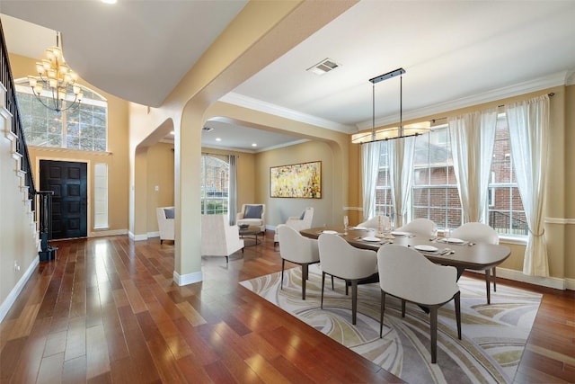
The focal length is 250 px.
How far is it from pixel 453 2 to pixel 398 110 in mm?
2692

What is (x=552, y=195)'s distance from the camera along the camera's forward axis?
3307mm

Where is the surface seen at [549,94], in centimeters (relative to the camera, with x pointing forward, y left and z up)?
(328, -343, 127)

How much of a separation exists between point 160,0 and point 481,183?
4576 millimetres

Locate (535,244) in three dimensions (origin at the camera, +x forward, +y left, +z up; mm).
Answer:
(3355, -3319, -699)

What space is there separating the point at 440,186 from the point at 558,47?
2275 mm

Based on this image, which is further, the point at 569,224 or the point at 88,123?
the point at 88,123

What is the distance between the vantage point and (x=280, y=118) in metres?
4.52

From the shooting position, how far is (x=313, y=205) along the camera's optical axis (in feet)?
22.8

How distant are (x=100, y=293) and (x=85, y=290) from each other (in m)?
0.28

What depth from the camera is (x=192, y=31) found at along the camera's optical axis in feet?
7.50

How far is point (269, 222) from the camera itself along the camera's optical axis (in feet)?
27.7

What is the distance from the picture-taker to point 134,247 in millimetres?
5531

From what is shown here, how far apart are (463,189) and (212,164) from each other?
6.65m

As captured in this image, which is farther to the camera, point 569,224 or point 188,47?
point 569,224

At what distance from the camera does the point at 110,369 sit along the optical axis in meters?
1.76

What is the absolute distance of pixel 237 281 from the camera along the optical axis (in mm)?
3480

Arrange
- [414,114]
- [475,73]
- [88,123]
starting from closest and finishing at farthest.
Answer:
[475,73]
[414,114]
[88,123]

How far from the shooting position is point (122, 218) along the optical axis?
719 centimetres

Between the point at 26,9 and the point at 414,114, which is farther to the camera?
the point at 414,114

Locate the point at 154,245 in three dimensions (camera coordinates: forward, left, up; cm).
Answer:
(570, 302, -123)

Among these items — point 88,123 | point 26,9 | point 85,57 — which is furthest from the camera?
point 88,123

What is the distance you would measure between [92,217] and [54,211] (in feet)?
2.53
